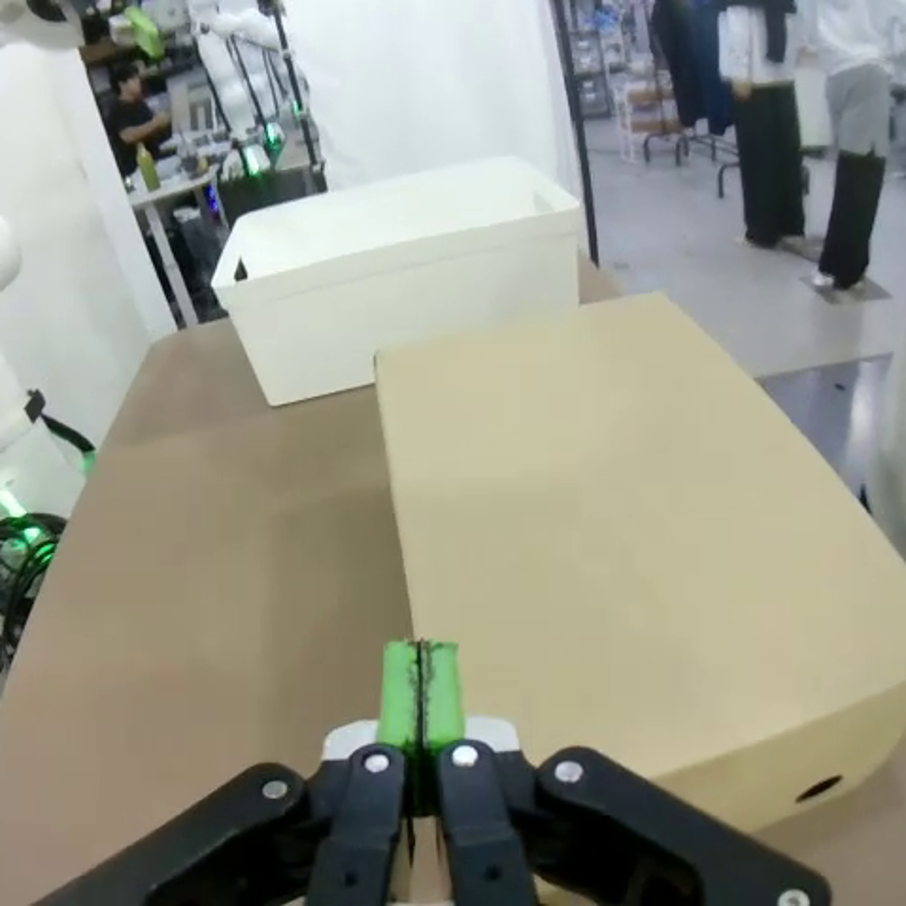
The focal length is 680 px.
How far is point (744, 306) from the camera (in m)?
2.444
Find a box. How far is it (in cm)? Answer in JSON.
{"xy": [333, 278], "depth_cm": 60.2}
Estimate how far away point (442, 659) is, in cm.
12.9
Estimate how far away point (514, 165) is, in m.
0.747
